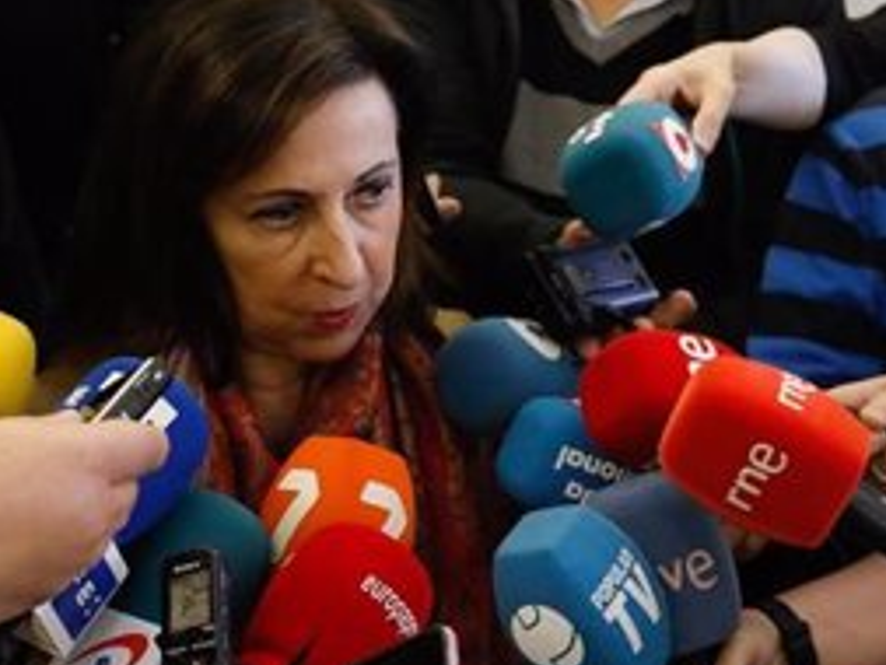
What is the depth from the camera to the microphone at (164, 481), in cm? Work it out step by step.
Edges: (98, 365), (159, 523)
True size across the view ≈ 10.9 cm
Size in pixels = √((159 - 98)² + (523 - 365)²) = 169 px
Focal length ≈ 1610 px
Distance from the camera = focal length · true size / size in pixels = 1610 · 10.9 / 169 = 103.8 cm
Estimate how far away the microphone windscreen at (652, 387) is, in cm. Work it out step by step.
Edges: (690, 332), (604, 457)
True size across the view ≈ 10.3 cm
Size in pixels = √((690 - 604)² + (457 - 332)²) = 152 px
Distance from the camera = focal length · true size / size in pixels = 1610 · 10.3 / 152 = 109.1 cm
